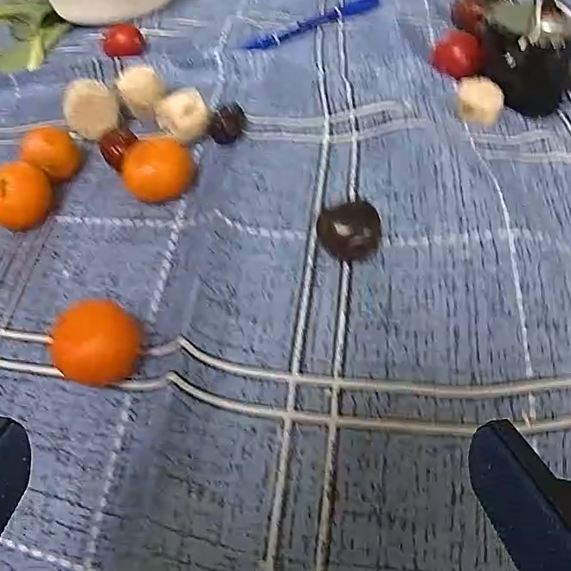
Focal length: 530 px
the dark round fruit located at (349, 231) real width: 3 centimeters
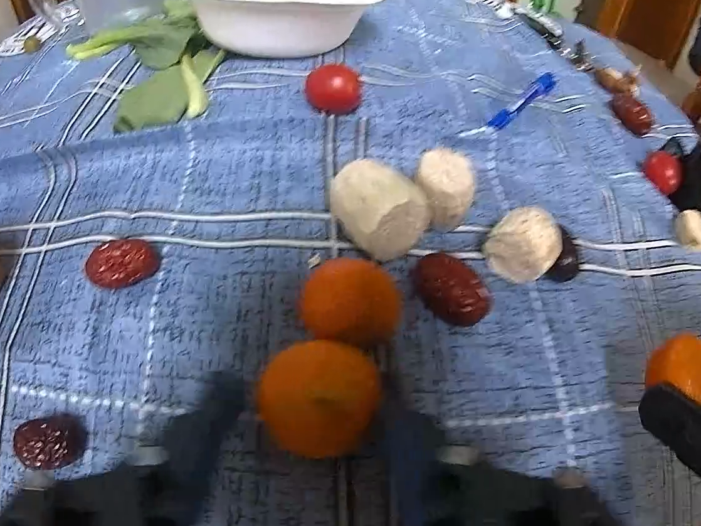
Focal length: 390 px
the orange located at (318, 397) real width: 3 centimeters
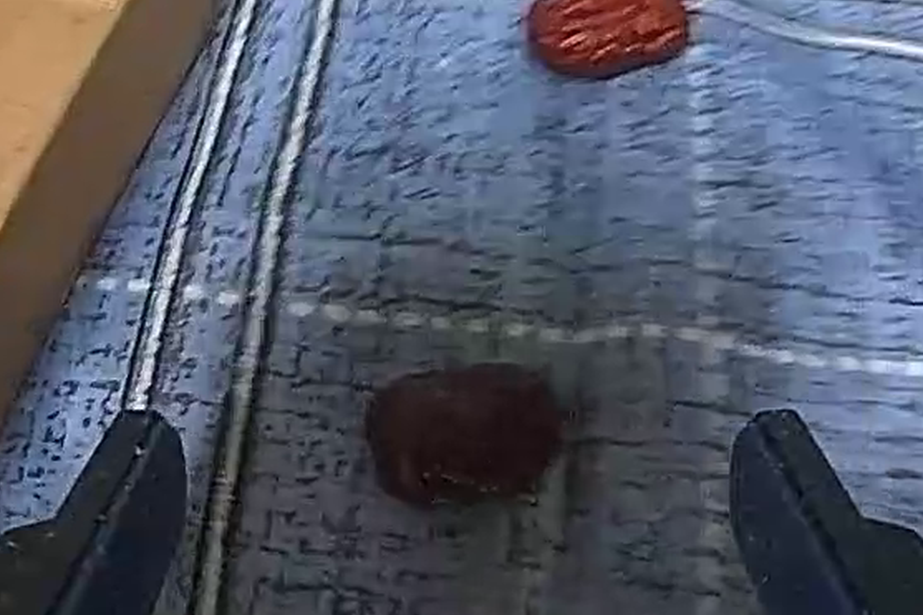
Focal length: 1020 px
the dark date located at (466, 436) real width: 2 centimeters
